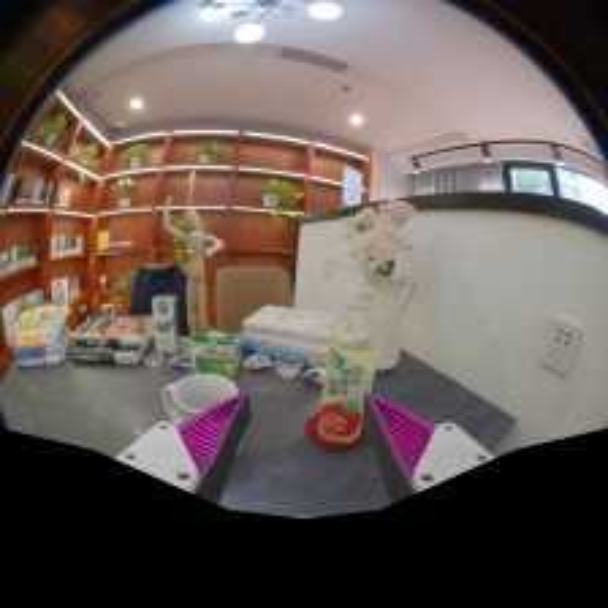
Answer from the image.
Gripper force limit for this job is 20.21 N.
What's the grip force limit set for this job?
The grip force limit is 20.21 N.
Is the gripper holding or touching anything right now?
No, nothing held.
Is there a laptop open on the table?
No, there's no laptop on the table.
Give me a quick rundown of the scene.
A gripper is reaching over a dark grey table with a mug, a drink bottle, boxes, a vase of flowers and a wooden figure on it. Behind it are wooden shelves with books and potted plants. A white partition with a wall socket stands on the right.
Guess how far the dark grey table at x=299, y=468 is from the lens. Measure in cm. Just the number.
24.1
